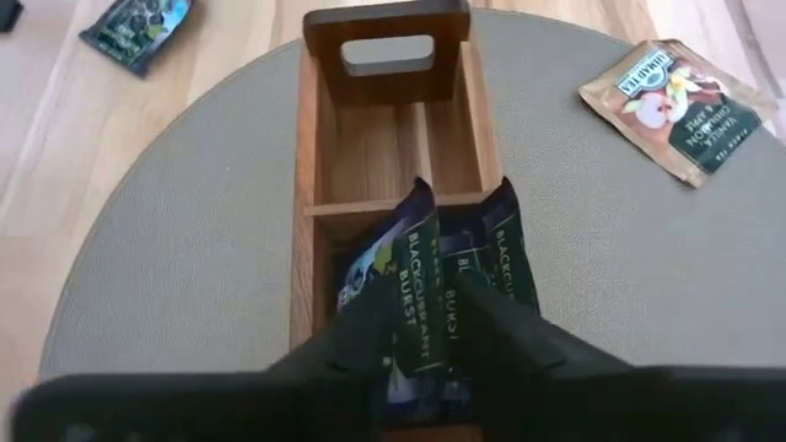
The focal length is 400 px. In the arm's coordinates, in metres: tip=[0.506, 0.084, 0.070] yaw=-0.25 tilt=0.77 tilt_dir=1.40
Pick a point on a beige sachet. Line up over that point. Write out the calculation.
Beige sachet: at (673, 108)
Spot straight below the gripper: (427, 290)
Gap right in the picture ~ 0.134 m
Gap up in the picture ~ 0.112 m
Picture right, in the arm's axes = (cos(yaw), sin(yaw)) = (cos(-0.25), sin(-0.25)) = (0.969, -0.247)
Picture up, in the arm's axes = (-sin(yaw), cos(yaw)) = (0.247, 0.969)
Move = gap right * picture right + gap up * picture up = 0.134 * (0.969, -0.247) + 0.112 * (0.247, 0.969) = (0.158, 0.075) m
Target = tip + move = (0.506, 0.084) + (0.158, 0.075) = (0.664, 0.159) m
Distance to move = sqrt(0.158**2 + 0.075**2) = 0.175 m
Lined up to begin with (within 0.02 m)? 0.175 >= 0.02, so no
